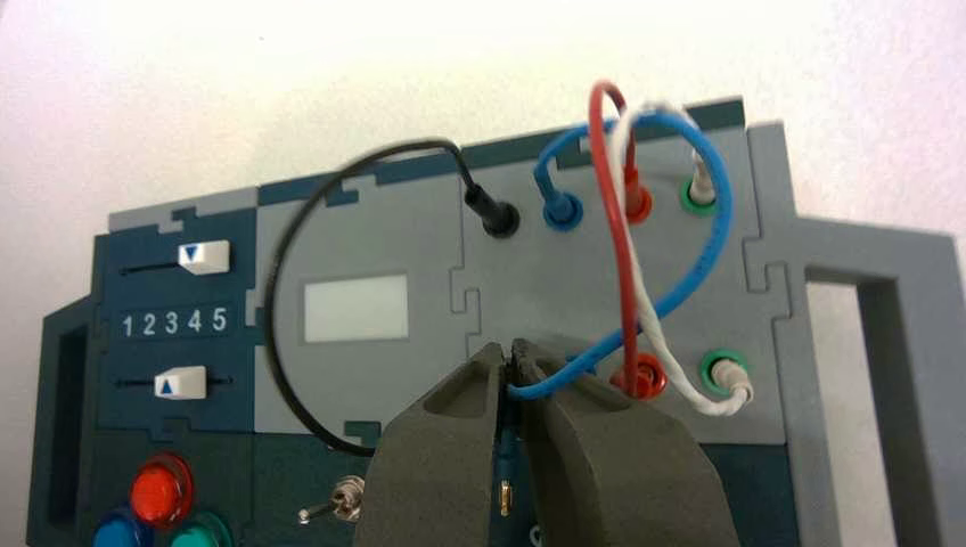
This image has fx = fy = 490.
> Does the white display panel measure less than 1.4cm from side to side?
Nope
> What's the range from the camera to the white display panel, in cm? Round it.
20cm
